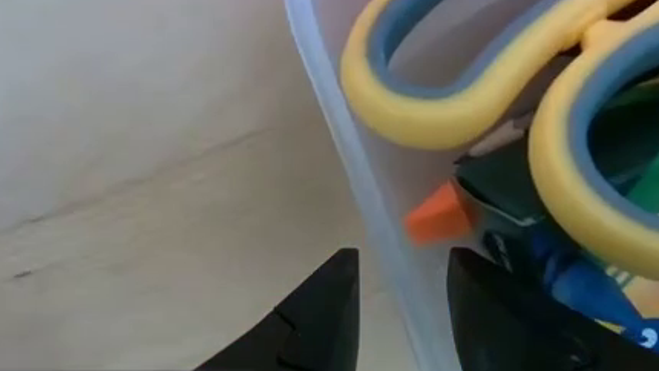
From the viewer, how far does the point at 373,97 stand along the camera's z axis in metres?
0.08

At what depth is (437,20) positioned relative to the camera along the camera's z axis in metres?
0.11

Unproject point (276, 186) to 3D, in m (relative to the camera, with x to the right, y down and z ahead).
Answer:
(-0.012, 0.000, 0.114)

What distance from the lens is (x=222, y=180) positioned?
0.370 feet

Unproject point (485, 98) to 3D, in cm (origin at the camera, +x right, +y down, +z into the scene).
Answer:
(2.5, -1.4, 7.7)

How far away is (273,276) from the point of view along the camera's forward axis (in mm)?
119

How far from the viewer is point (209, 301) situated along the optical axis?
119 millimetres

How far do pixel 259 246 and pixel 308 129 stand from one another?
0.097ft

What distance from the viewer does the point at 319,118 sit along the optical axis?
11.1cm

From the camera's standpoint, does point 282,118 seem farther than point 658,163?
Yes

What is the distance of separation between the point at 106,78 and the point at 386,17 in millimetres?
60

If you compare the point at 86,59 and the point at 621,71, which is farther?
the point at 86,59

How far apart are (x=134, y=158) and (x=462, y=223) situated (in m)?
0.07

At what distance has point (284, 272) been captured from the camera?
4.67 inches

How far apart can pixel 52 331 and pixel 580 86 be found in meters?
0.12

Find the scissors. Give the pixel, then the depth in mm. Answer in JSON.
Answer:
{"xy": [595, 77], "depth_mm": 72}

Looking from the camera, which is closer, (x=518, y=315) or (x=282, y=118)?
(x=518, y=315)

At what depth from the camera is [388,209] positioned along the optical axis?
11.7cm
